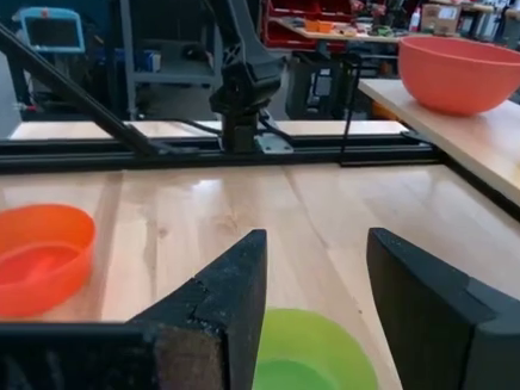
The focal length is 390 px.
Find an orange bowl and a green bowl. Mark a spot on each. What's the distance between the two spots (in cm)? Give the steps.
Orange bowl: pixel (463, 74), depth: about 40.2 cm
Green bowl: pixel (313, 359), depth: about 30.4 cm
Gap across the image: about 30.1 cm
Depth gap = 40.2 - 30.4 = 9.8 cm
Total distance = sqrt(gap across the image^2 + depth gap^2) = sqrt(30.1^2 + 9.8^2) = 31.7 cm
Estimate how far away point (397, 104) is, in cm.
46.8
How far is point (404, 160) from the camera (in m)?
0.66
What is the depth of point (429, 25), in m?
3.25
